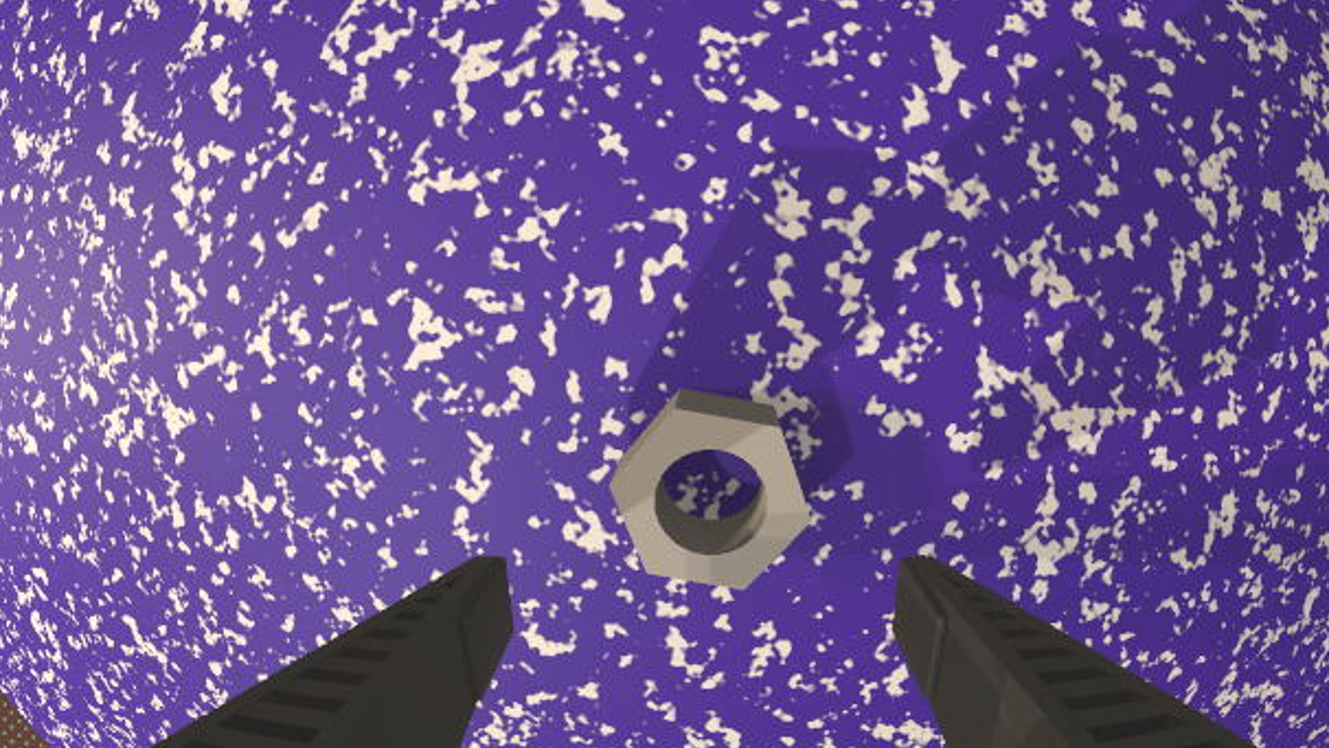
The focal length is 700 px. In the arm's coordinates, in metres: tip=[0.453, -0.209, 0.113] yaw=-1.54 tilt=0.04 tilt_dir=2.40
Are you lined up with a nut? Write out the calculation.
Nut: at (700, 538)
Spot straight below the gripper: (708, 512)
Gap right in the image ≈ -0.001 m
Gap up in the image ≈ -0.002 m
Image right, in the arm's axes = (cos(yaw), sin(yaw)) = (cos(-1.54), sin(-1.54)) = (0.031, -1.000)
Image up, in the arm's axes = (-sin(yaw), cos(yaw)) = (1.000, 0.031)
Move = gap right × image right + gap up × image up = -0.001 × (0.031, -1.000) + (-0.002) × (1.000, 0.031) = (-0.002, 0.001) m
Goal = tip + move = (0.453, -0.209) + (-0.002, 0.001) = (0.451, -0.208) m
Distance to move = √((-0.002)² + 0.001²) = 0.002 m
Lined up (within 0.02 m)? 0.002 < 0.02, so yes
